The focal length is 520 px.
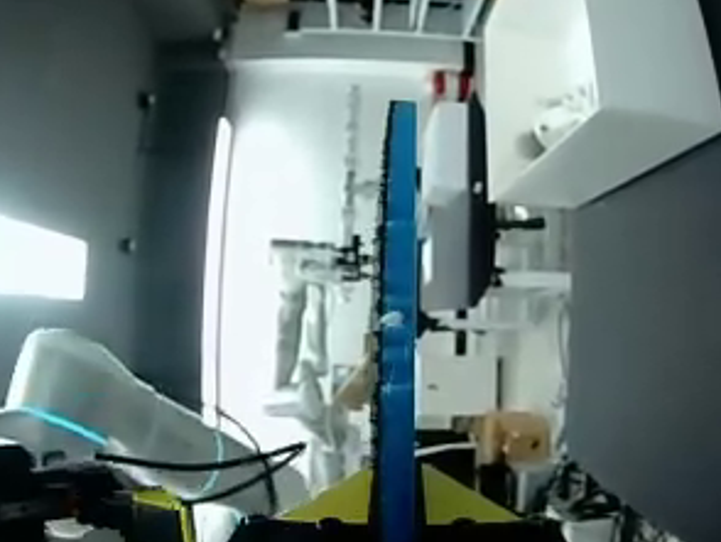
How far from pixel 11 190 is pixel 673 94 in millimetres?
3388

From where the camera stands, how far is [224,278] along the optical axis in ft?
16.206

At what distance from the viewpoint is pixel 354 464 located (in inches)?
71.73

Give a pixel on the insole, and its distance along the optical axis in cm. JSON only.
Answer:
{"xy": [398, 344], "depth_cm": 9.5}

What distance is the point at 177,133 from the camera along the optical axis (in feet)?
16.160

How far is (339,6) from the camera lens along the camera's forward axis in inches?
192.16

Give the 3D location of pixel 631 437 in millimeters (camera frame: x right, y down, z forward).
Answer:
(323, 201, 540)

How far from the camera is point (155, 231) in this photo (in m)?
4.851

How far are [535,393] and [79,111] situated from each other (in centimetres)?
382.0

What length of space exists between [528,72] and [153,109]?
499.8 centimetres

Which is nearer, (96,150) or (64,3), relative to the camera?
(64,3)

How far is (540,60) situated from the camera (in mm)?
724

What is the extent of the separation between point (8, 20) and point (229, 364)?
3596 mm

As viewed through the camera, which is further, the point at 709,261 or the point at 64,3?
the point at 64,3

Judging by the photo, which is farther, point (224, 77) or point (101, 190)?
point (224, 77)

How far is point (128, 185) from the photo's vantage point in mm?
4508

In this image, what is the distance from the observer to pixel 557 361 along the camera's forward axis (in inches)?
106.70

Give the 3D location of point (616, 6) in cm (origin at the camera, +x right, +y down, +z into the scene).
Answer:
(22.2, -23.9, 37.8)
